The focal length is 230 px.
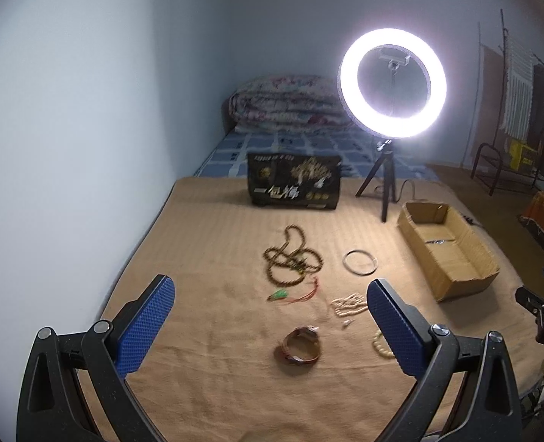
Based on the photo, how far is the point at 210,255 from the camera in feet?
1.526

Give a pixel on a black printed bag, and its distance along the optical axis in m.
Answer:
[294,180], 0.572 m

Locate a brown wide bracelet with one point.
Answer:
(299,350)

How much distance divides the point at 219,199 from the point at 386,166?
45.9 cm

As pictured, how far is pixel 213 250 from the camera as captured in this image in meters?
0.476

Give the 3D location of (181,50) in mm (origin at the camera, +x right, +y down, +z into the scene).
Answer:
(-303, -569, 583)

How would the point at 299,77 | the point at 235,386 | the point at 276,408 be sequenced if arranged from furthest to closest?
the point at 299,77, the point at 235,386, the point at 276,408

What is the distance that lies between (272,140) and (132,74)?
807 millimetres

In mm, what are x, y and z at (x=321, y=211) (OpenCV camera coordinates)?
(127, -23, 591)

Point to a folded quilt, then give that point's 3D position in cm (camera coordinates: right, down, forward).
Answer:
(286,101), at (7.9, -64.0, 113.9)

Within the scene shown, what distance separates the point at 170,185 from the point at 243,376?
57.6cm

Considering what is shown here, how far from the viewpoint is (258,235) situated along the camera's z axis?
51.7 cm

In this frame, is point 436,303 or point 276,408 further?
point 436,303

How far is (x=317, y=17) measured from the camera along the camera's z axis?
3.667 feet

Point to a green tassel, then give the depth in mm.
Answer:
(279, 295), 386 mm

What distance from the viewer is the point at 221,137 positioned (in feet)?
3.853

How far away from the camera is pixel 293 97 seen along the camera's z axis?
1.119 meters

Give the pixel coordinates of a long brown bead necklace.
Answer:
[292,259]

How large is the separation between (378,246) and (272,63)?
4.728 ft

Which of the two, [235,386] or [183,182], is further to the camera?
[183,182]

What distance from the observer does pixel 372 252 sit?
0.464 meters

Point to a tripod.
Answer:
(393, 83)

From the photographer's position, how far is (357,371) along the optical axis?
0.268m
